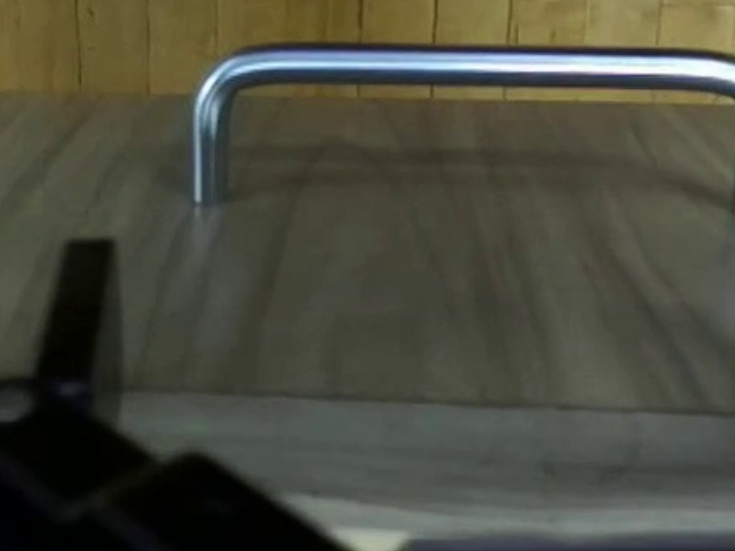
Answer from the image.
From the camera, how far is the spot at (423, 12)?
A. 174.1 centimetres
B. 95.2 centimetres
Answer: B
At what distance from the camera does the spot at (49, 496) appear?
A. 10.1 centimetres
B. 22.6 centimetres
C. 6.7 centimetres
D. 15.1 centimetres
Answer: A
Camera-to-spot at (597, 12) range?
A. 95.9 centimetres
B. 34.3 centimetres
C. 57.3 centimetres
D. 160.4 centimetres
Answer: A
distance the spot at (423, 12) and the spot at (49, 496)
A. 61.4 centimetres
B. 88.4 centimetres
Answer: B
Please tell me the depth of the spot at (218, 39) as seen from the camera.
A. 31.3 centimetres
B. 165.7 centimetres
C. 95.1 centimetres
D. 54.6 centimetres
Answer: C
